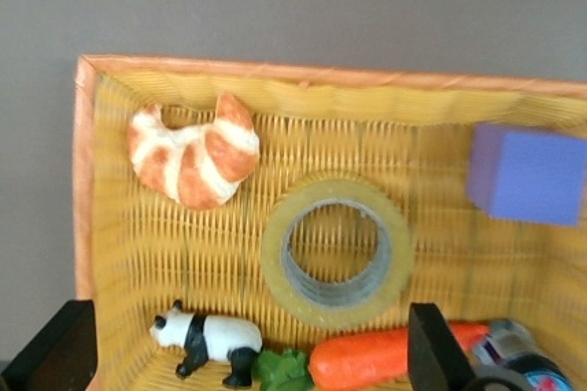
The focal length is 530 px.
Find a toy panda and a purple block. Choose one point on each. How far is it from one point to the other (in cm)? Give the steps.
Toy panda: at (221, 339), depth ~ 41.8 cm
Purple block: at (530, 174), depth ~ 36.1 cm
Gap in the image plane ~ 25.5 cm
Depth gap = 41.8 - 36.1 = 5.7 cm
Straight-line distance = sqrt(gap in the image plane**2 + depth gap**2) = sqrt(25.5**2 + 5.7**2) = 26.1 cm
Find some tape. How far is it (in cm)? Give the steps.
Position in the image: (346, 305)
Opposite edges: (336, 174), (336, 328)
Apparent size = 328 - 174 = 154 px
True size ~ 11.5 cm
Depth = focal length * true size / apparent size = 530 * 11.5 / 154 = 39.6 cm
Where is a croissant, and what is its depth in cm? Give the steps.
Position in the image: (196, 165)
Opposite edges: (133, 164), (258, 144)
Apparent size = sqrt((258 - 133)**2 + (164 - 144)**2) = 127 px
True size ~ 9.5 cm
Depth = focal length * true size / apparent size = 530 * 9.5 / 127 = 39.6 cm
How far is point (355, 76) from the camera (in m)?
0.365
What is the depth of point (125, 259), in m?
0.429
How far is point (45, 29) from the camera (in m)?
0.435
